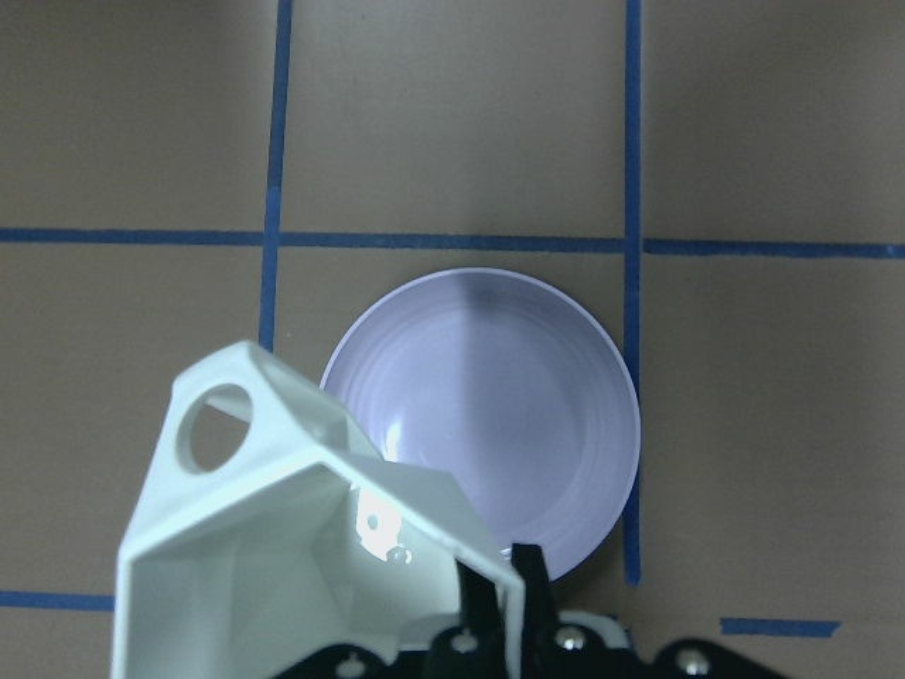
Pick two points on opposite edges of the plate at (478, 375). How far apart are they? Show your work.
Real span ~ 19.1 cm
Edges: (379, 301), (628, 493)
Span in pixels = sqrt((628 - 379)**2 + (493 - 301)**2) = 314 px
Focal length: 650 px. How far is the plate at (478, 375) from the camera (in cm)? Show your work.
Distance from the camera = focal length * real span / span in pixels = 650 * 19.1 / 314 = 39.5 cm
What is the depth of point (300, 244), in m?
0.435
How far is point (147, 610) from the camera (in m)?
0.147
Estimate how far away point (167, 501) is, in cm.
15.9
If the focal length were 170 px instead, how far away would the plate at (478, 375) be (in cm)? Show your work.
Distance from the camera = focal length * real span / span in pixels = 170 * 19.1 / 314 = 10.3 cm
